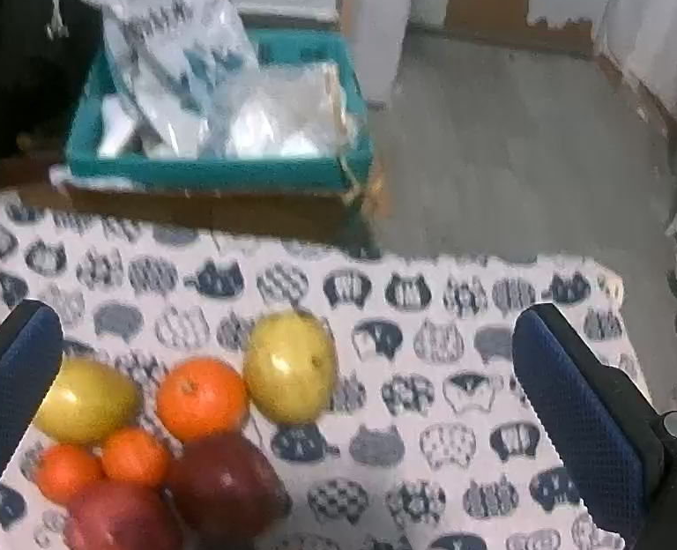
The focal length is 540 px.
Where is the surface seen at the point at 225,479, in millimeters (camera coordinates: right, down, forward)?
(-61, 120, 294)

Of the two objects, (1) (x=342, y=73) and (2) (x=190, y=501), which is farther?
(1) (x=342, y=73)

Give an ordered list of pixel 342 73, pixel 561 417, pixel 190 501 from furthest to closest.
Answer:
1. pixel 342 73
2. pixel 190 501
3. pixel 561 417

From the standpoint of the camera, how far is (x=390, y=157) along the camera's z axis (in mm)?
1180

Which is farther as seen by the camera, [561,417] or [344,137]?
[344,137]

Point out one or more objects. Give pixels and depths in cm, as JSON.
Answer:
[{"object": "bench", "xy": [401, 468], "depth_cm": 37.9}]

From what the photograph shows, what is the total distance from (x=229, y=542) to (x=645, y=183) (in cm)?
134.2

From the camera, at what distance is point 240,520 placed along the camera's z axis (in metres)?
0.291

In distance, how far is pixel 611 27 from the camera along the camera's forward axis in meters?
1.562

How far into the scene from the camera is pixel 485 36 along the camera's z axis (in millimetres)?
1623

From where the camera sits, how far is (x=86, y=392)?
0.317 meters

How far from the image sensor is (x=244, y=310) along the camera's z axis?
17.07 inches

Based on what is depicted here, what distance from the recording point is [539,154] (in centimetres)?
126.4

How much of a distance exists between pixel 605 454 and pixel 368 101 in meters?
1.286

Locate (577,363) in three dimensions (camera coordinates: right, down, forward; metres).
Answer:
(0.043, 0.018, 0.092)

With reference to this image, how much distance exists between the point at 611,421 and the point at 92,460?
0.322 m

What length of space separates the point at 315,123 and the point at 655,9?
142.8 cm

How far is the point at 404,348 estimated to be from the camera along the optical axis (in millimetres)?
434
